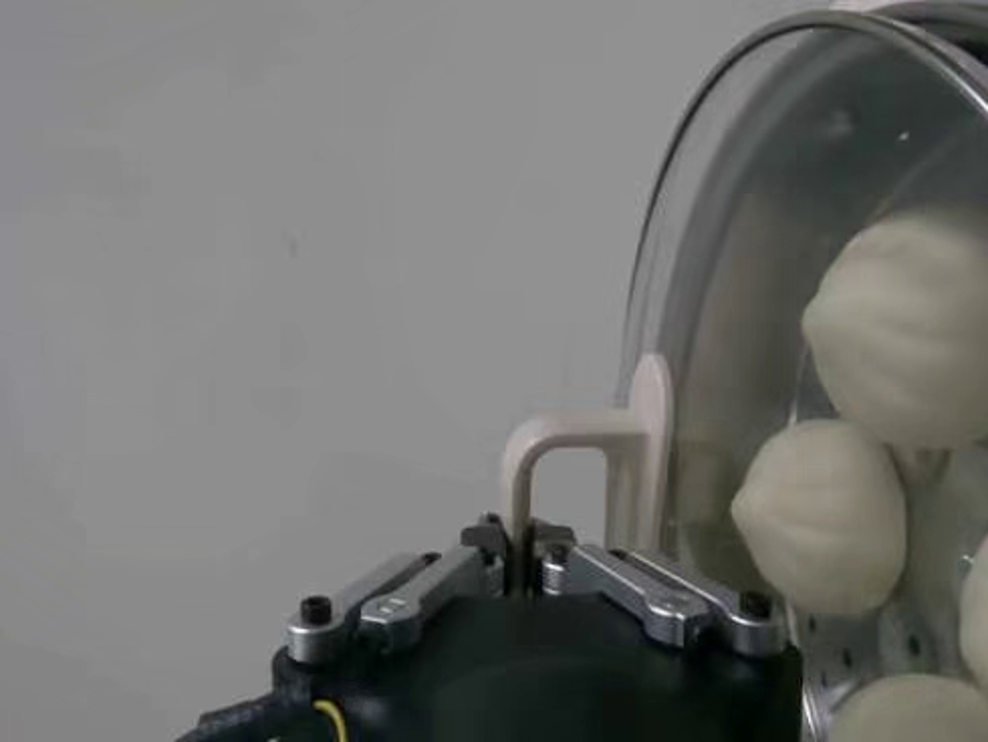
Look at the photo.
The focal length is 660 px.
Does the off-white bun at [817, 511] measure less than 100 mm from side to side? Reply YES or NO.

YES

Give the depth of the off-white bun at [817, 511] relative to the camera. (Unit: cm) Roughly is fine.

about 25 cm

